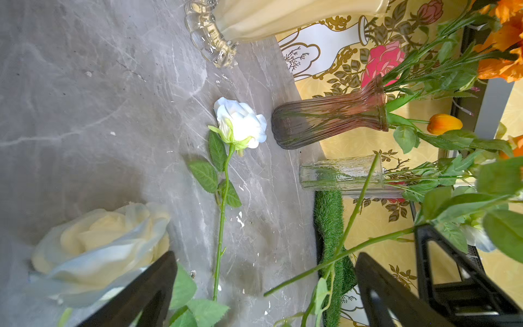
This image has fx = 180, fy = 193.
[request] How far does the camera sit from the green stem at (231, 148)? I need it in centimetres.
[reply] Looks like 27 cm.
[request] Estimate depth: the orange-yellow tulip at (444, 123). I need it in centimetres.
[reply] 31 cm from the camera.
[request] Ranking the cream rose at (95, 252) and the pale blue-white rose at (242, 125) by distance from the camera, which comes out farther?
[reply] The pale blue-white rose is the farther one.
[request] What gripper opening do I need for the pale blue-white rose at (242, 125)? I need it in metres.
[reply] I'd say 0.07 m.
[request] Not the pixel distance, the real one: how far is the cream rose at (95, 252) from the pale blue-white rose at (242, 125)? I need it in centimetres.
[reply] The distance is about 18 cm.
